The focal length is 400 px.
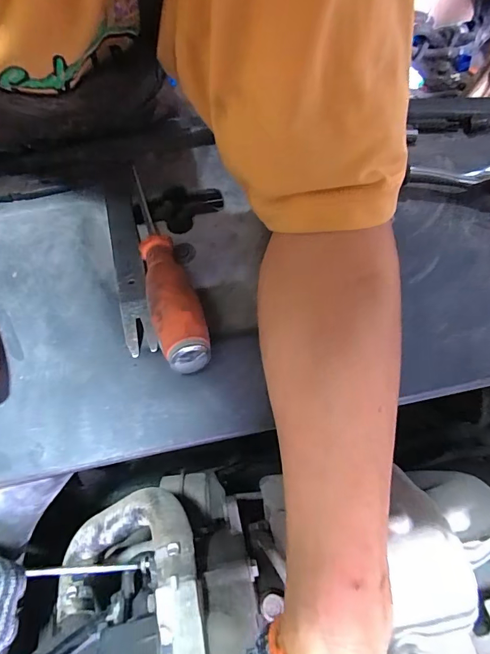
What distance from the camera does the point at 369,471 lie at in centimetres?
18.9

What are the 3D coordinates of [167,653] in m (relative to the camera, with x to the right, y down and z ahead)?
(-0.047, 0.195, 0.254)

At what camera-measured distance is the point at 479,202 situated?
30.6 cm

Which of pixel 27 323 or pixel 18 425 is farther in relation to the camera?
pixel 27 323

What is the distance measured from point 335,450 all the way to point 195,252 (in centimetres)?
19.6

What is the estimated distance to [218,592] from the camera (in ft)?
0.958

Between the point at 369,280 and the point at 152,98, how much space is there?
38.6cm

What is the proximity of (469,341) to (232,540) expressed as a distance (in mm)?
232

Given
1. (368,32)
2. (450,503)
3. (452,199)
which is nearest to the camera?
(368,32)

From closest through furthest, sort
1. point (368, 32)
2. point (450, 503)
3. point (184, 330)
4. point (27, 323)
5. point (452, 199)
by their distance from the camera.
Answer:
point (368, 32)
point (184, 330)
point (27, 323)
point (452, 199)
point (450, 503)

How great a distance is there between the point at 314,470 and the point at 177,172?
0.311 m

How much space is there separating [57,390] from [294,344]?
15.0cm

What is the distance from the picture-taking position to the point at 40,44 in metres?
0.181

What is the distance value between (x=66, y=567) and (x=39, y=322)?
21.1 centimetres

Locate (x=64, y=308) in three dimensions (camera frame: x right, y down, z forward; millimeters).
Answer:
(-125, -14, 272)

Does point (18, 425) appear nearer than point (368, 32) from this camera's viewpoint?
No

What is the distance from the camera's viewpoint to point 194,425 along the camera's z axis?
24.1cm

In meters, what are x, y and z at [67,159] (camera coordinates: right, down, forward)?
(-0.181, -0.170, 0.392)

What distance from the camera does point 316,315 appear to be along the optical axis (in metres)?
0.215

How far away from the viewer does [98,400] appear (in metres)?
0.245

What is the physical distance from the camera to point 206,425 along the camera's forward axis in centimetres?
24.1

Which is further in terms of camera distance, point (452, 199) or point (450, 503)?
point (450, 503)

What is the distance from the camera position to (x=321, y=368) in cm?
20.0
